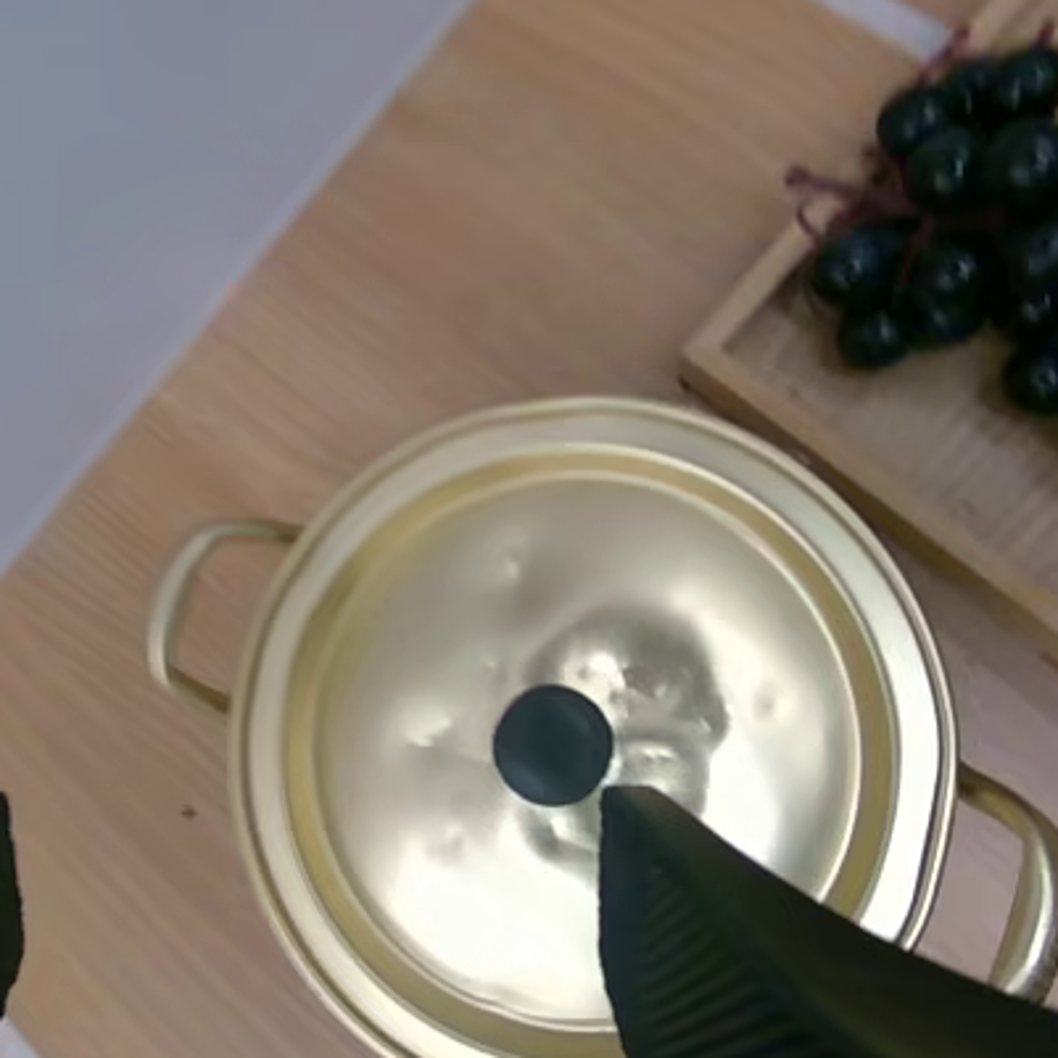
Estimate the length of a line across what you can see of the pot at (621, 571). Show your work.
Physical size ≈ 14.5 cm
Edge pixels: (266, 913), (929, 632)
Size in the image = √((929 - 266)² + (913 - 632)²) = 720 px
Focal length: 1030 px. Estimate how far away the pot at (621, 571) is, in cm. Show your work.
Depth = focal length × physical size / size in the image = 1030 × 14.5 / 720 = 20.7 cm
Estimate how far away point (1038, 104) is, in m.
0.225
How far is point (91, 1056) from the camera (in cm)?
29.9
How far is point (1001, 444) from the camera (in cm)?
25.3
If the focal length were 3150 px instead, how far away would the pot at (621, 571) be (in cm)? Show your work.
Depth = focal length × physical size / size in the image = 3150 × 14.5 / 720 = 63.4 cm
